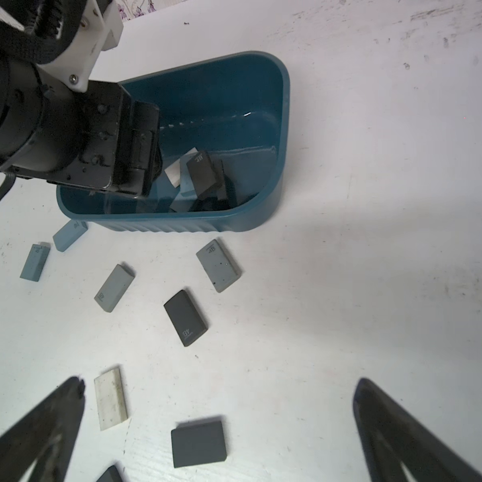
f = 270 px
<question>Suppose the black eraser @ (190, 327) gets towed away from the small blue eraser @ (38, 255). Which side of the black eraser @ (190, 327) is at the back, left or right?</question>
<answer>left</answer>
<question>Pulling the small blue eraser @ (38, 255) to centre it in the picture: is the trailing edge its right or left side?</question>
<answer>left</answer>
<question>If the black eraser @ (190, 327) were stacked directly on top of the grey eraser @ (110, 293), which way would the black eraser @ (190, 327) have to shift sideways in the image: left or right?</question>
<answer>left</answer>
